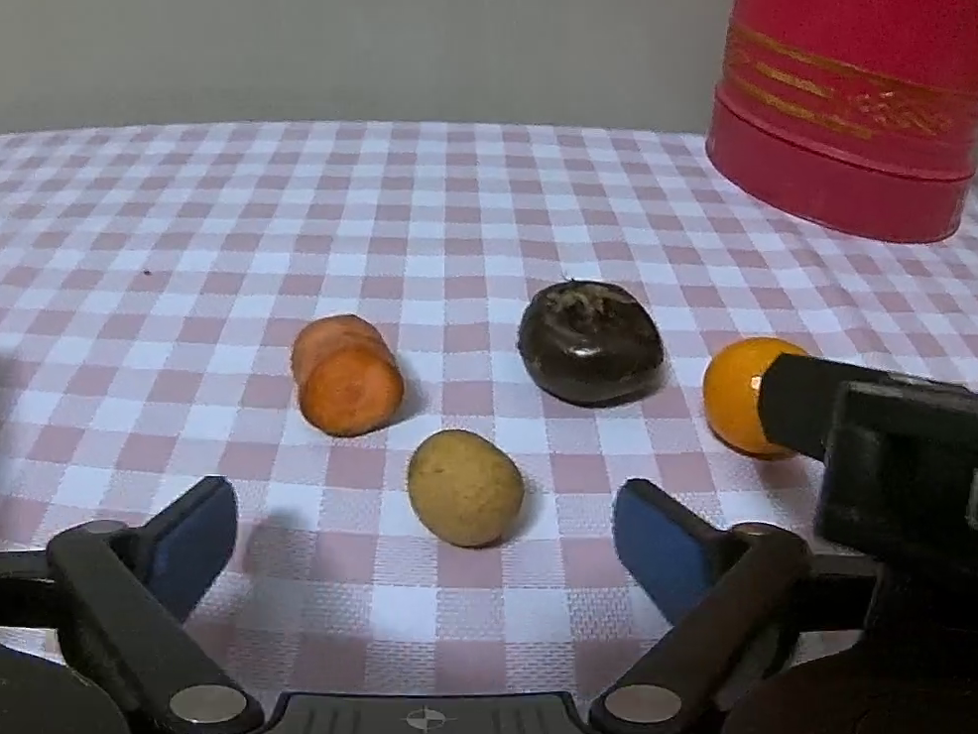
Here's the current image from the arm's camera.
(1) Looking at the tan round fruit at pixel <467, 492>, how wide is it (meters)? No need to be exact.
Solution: In reality, the tan round fruit at pixel <467, 492> is 0.03m wide.
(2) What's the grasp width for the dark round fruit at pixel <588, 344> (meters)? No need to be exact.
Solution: The real width of the dark round fruit at pixel <588, 344> is roughly 0.04m.
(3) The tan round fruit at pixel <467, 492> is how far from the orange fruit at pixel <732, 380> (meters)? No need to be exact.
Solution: The segment joining the orange fruit at pixel <732, 380> and the tan round fruit at pixel <467, 492> has a length of 0.08m.
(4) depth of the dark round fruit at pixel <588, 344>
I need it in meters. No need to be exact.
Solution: The distance from the camera to the dark round fruit at pixel <588, 344> is 0.20m.
